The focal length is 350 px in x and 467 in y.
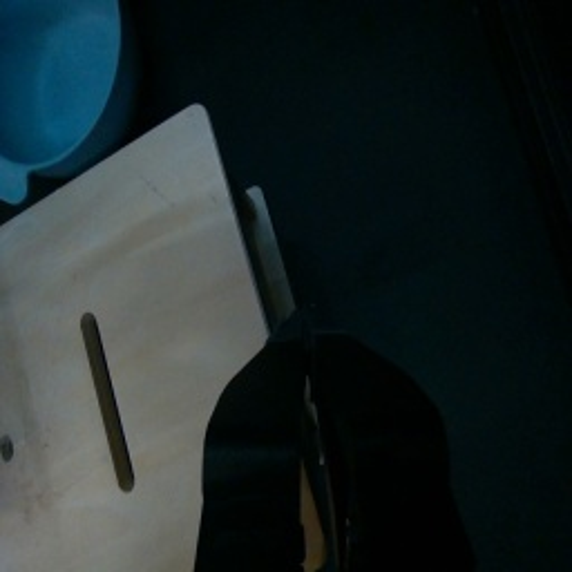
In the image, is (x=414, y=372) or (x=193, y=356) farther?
(x=414, y=372)

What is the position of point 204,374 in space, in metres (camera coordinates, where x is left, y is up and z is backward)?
(0.031, -0.025, -0.131)

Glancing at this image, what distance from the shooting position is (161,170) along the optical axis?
0.439ft

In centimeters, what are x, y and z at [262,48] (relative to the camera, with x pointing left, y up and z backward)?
(1.7, 12.0, -23.7)

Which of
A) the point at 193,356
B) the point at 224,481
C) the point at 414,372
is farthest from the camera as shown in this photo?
the point at 414,372

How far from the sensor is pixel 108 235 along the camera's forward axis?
0.453 feet

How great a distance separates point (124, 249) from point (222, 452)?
0.295 ft

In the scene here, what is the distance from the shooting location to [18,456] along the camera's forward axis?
143mm

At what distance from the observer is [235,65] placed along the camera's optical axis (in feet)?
0.783

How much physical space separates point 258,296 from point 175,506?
6.8 cm

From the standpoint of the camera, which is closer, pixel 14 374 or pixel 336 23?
pixel 14 374

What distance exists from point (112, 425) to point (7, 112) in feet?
0.649

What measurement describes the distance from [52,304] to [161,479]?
70mm

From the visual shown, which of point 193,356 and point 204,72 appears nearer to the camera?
point 193,356

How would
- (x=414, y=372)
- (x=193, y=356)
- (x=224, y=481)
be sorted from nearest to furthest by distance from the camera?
1. (x=224, y=481)
2. (x=193, y=356)
3. (x=414, y=372)

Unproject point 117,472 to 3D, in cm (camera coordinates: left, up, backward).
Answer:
(6.6, -5.5, -13.5)

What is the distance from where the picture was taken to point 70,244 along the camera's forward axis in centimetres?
14.1

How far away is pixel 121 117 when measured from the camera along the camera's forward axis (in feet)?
0.694

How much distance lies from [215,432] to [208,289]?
6.2 centimetres

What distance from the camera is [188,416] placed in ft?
0.432

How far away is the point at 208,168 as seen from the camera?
0.428 ft

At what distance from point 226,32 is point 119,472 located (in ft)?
0.703

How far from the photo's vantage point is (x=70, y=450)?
0.457ft
